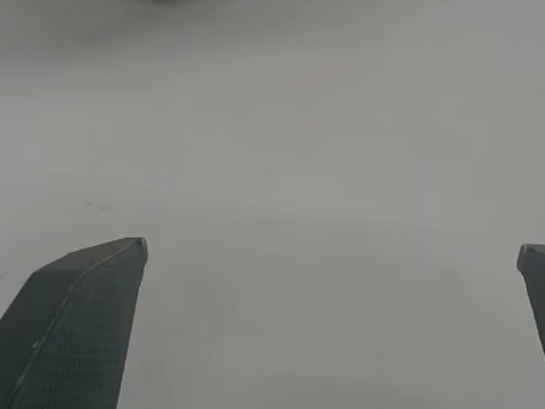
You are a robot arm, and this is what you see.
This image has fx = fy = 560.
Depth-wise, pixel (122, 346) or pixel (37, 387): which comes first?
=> Pixel (37, 387).
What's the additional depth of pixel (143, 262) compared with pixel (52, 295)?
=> 3.0 centimeters.
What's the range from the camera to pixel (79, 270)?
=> 7.6 centimeters.
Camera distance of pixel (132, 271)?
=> 9.5 centimeters.
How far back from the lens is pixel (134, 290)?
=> 9.5 centimeters.
